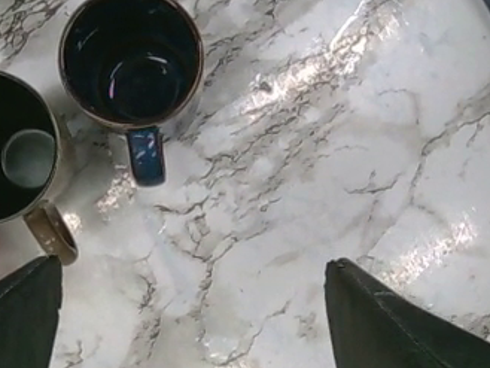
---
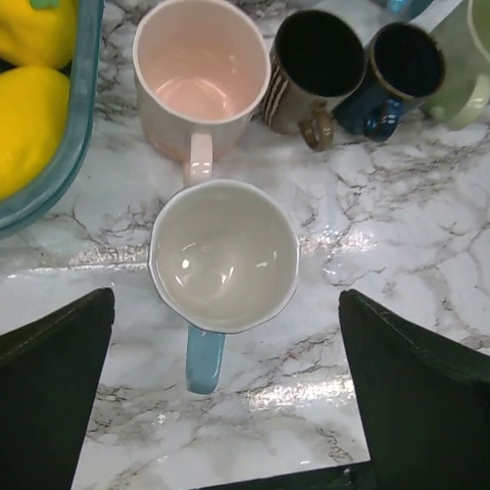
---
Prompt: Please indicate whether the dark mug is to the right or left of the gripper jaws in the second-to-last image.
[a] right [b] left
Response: b

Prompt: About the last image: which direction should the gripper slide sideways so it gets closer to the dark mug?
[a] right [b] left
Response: a

